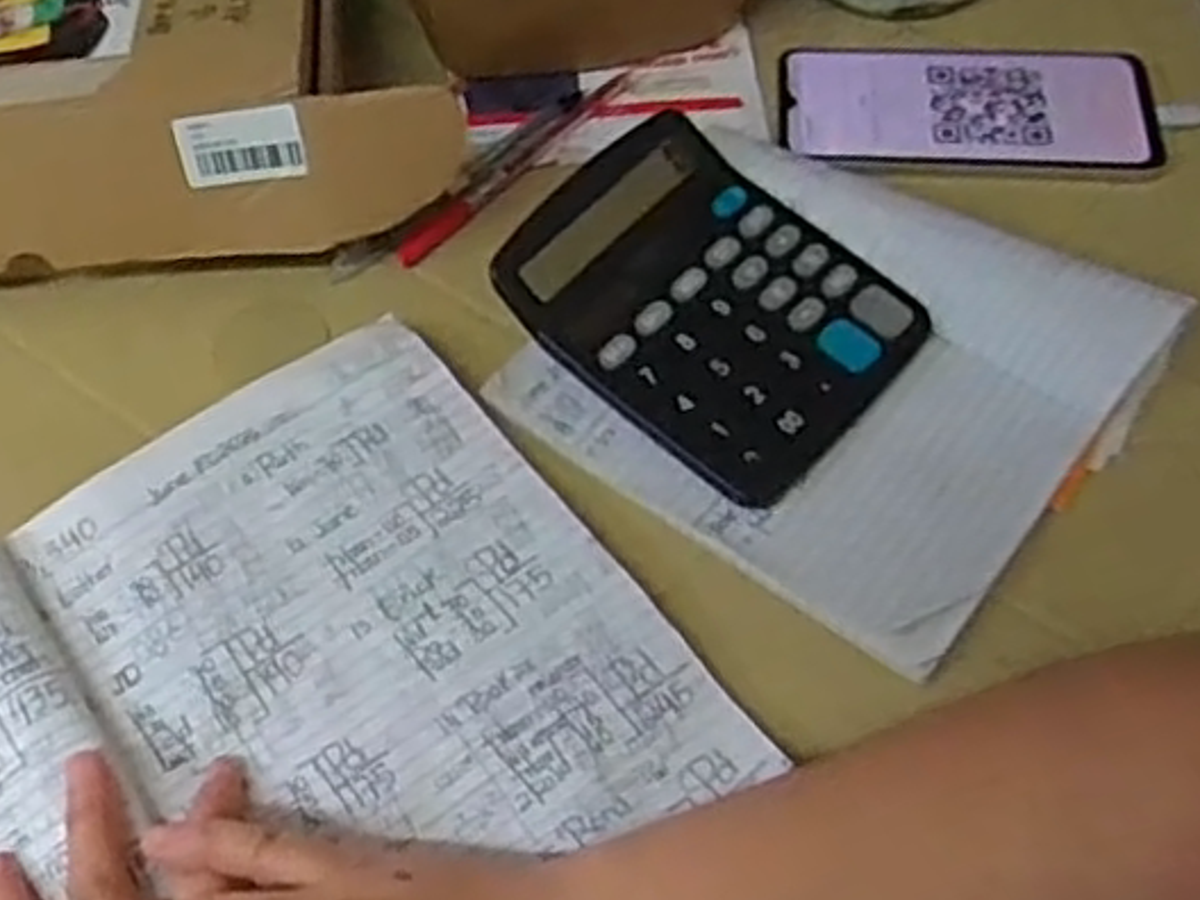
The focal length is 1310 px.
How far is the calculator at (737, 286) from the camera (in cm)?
51.8
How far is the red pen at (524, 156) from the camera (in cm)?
60.5
